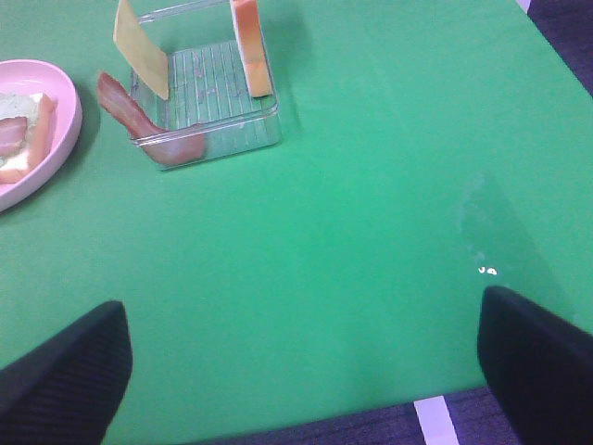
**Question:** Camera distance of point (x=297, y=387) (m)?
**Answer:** Around 0.312 m.

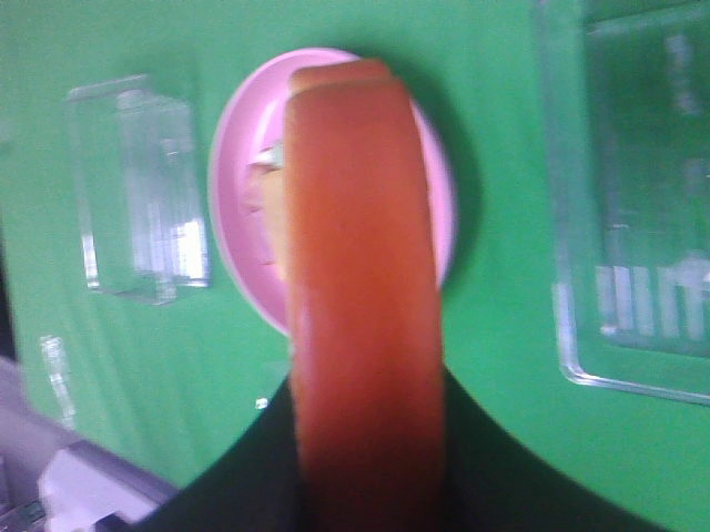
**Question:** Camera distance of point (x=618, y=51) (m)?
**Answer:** Around 0.287 m.

